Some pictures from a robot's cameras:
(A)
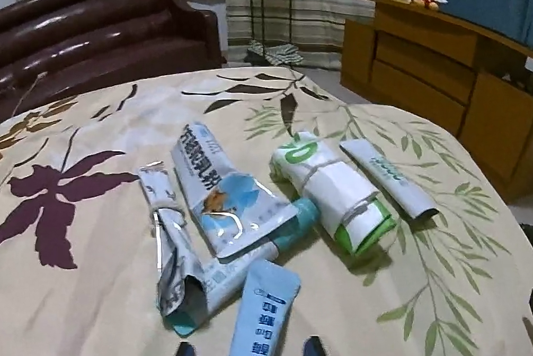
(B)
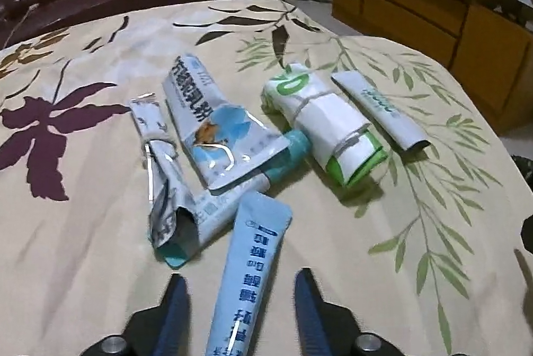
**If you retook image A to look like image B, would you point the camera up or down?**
Down.

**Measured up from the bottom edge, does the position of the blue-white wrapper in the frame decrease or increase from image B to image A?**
Decrease.

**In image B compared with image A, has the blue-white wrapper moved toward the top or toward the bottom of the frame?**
Toward the top.

